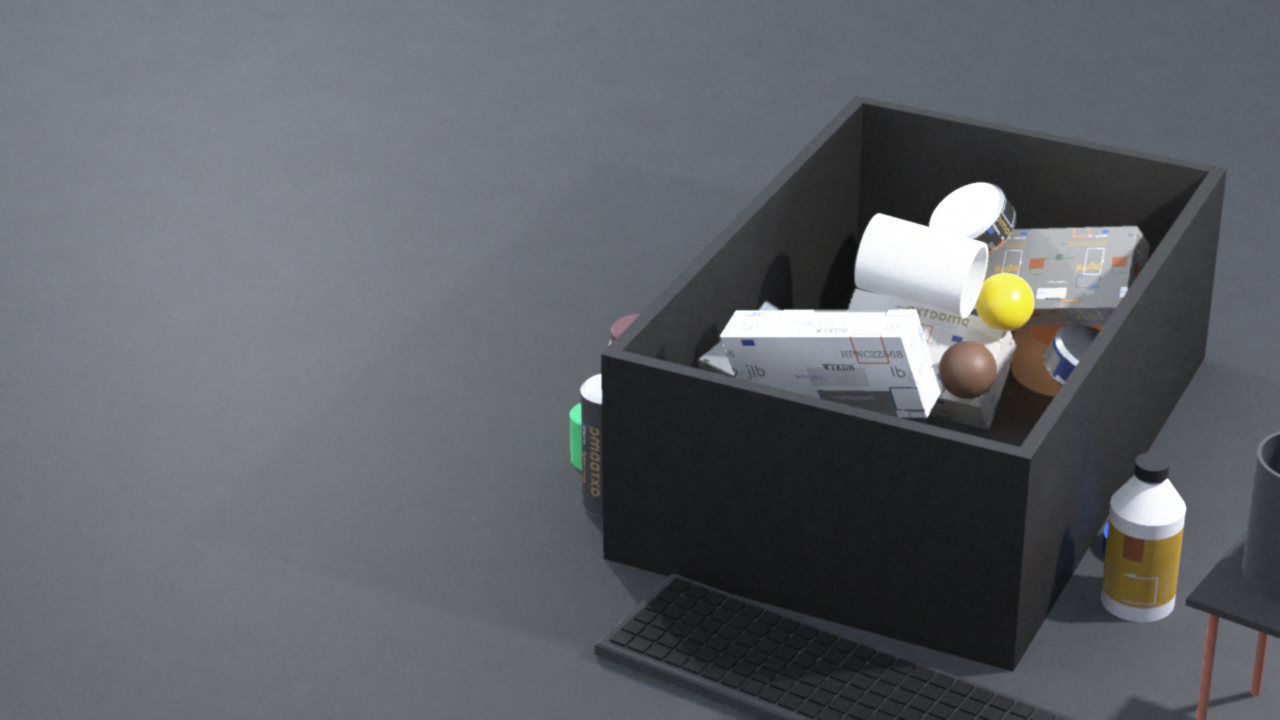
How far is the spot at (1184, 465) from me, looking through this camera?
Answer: roughly 2.69 m
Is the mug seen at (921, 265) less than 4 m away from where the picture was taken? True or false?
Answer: true
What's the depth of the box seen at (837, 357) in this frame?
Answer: roughly 2.43 m
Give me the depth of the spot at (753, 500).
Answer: roughly 2.44 m
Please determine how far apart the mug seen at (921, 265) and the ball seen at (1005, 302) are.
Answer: roughly 0.10 m
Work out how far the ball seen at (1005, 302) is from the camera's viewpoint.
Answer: roughly 2.67 m
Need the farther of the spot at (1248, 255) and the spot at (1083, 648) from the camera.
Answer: the spot at (1248, 255)
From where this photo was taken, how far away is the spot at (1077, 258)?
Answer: roughly 2.73 m
